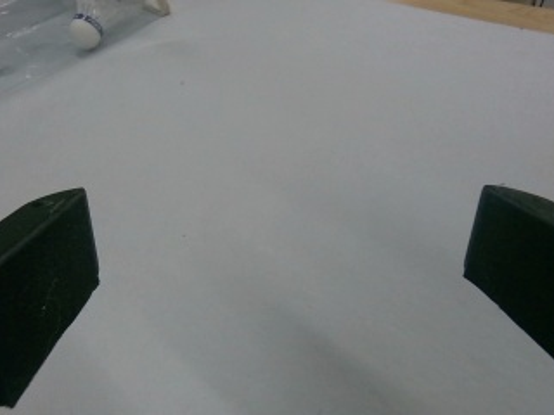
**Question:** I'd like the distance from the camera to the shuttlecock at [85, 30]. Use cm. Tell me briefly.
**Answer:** Measured from the camera, the shuttlecock at [85, 30] is 31.9 cm away.

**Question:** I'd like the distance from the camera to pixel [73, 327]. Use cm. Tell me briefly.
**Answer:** Measured from the camera, pixel [73, 327] is 16.1 cm away.

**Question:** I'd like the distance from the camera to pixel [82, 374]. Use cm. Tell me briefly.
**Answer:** Measured from the camera, pixel [82, 374] is 14.8 cm away.

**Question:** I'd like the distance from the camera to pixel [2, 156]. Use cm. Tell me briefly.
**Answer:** Measured from the camera, pixel [2, 156] is 24.1 cm away.

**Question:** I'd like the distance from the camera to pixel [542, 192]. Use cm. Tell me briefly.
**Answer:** Measured from the camera, pixel [542, 192] is 20.0 cm away.

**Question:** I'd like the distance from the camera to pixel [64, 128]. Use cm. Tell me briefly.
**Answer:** Measured from the camera, pixel [64, 128] is 25.7 cm away.

